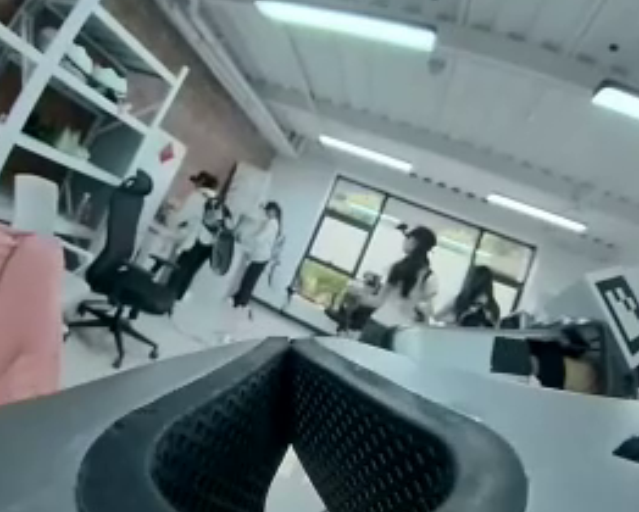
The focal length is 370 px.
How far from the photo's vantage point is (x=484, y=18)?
1.906 metres

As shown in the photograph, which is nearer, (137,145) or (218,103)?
(137,145)

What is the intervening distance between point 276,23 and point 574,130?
109.45 inches

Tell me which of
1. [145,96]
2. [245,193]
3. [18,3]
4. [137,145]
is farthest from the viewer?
[245,193]

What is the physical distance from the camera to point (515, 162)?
3.772 m

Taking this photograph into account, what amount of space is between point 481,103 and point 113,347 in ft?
11.430

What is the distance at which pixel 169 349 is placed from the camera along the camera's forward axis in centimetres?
277.3

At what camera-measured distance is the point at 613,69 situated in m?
1.830

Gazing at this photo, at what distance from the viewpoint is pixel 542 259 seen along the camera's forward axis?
548.1cm

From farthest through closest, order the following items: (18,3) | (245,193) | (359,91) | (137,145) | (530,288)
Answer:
(530,288) > (245,193) > (359,91) > (137,145) > (18,3)

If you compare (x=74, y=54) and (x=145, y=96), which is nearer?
(x=74, y=54)

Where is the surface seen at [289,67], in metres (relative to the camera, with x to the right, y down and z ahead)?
(-0.305, -2.028, 3.599)

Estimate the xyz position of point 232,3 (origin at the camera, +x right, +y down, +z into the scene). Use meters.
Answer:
(-0.660, -1.961, 2.375)

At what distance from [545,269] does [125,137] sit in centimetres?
592.6

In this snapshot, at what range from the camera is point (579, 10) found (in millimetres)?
1537

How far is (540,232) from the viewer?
18.063 ft

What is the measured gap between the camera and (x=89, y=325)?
7.136 feet

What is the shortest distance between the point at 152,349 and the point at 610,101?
3.271 m

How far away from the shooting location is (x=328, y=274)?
5883 mm

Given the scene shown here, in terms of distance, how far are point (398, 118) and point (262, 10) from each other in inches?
89.39

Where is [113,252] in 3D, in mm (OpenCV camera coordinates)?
(-1271, 21, 2107)

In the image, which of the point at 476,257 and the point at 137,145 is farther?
the point at 476,257

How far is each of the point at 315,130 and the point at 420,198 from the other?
206.4 cm
